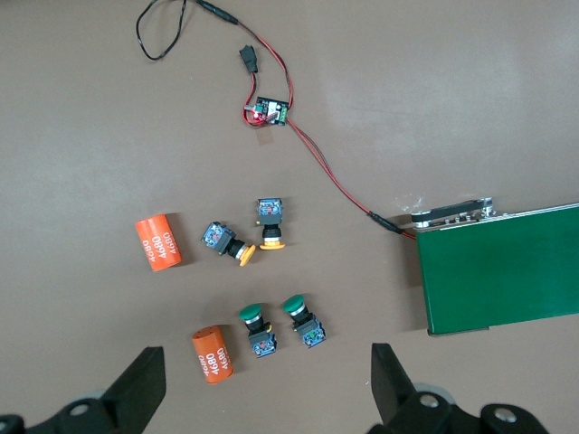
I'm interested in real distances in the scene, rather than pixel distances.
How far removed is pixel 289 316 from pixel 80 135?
444 mm

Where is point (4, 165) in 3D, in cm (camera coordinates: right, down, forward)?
(-46.7, -8.9, 56.5)

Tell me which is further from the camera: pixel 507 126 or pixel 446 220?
pixel 507 126

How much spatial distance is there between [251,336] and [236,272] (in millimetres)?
104

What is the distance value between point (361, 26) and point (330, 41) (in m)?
0.049

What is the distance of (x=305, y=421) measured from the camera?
1.945ft

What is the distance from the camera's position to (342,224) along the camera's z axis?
21.66 inches

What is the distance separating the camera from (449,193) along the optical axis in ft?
1.754

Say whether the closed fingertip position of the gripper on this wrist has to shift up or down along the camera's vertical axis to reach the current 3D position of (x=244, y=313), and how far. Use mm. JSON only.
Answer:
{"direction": "down", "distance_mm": 84}

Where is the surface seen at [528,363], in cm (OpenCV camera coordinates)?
(38.1, 22.9, 56.0)

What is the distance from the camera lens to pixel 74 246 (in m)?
0.576

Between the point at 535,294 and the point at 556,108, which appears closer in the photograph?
the point at 535,294

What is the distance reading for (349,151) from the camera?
53.5cm

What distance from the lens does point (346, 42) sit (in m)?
0.516

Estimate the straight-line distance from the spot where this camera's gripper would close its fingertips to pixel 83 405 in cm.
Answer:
8.0

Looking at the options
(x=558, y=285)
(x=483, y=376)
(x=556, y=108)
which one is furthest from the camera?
(x=483, y=376)

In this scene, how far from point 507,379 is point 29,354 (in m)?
0.808

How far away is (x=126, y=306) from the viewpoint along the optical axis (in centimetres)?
58.5

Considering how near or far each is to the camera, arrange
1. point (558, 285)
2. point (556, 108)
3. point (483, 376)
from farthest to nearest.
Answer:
point (483, 376) → point (556, 108) → point (558, 285)

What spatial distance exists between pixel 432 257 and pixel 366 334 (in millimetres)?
176

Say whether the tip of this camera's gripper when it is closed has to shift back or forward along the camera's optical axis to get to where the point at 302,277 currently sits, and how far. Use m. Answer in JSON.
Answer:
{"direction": "forward", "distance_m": 0.401}

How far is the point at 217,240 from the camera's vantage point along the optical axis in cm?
53.5

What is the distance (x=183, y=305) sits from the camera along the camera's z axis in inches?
22.87

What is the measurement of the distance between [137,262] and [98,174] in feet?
0.513

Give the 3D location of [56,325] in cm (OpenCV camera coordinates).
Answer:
(-40.4, 18.0, 59.4)

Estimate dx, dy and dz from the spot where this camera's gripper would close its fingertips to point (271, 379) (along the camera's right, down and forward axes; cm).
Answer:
(-2.4, 20.5, 42.4)

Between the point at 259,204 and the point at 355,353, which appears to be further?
the point at 355,353
